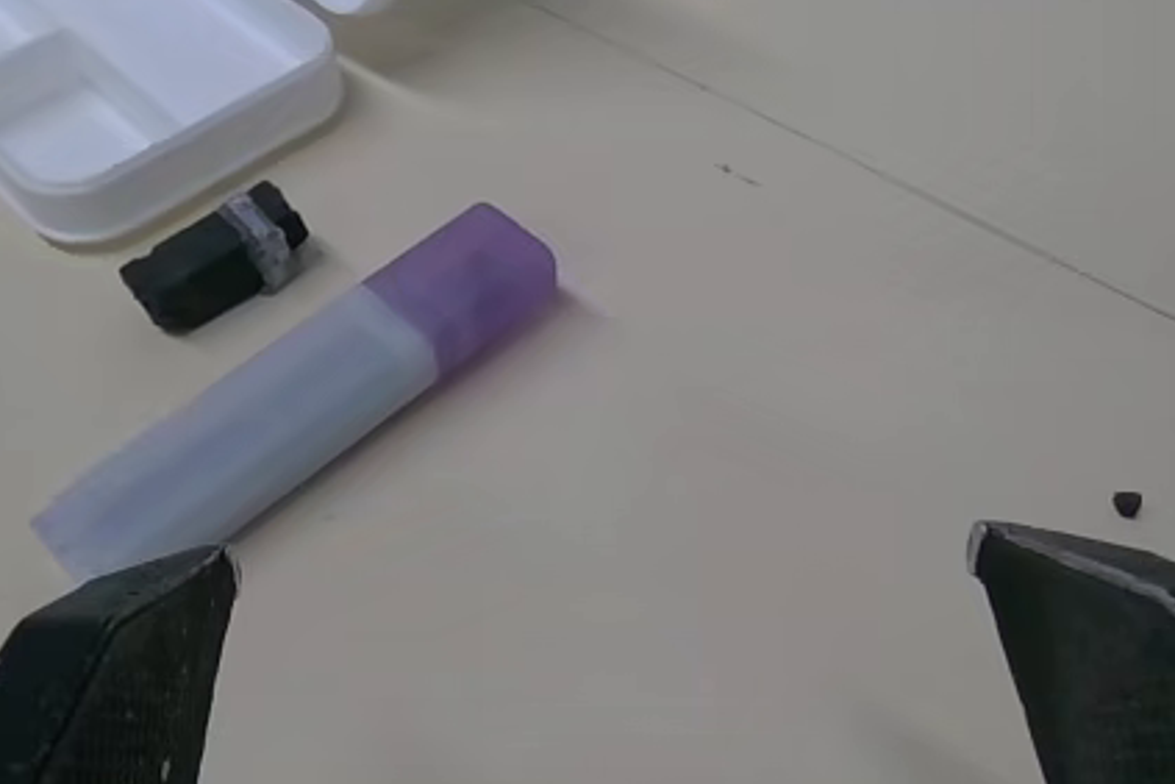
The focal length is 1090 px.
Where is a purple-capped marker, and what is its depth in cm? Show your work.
Pixel: (298, 382)
Edges: (67, 569), (540, 241)
Apparent size = √((540 - 67)² + (569 - 241)²) = 576 px
Actual size ≈ 11.6 cm
Distance from the camera = focal length × actual size / apparent size = 1090 × 11.6 / 576 = 22.0 cm
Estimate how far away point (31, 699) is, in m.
0.067
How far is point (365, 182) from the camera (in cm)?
27.0
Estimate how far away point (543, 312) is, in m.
0.245
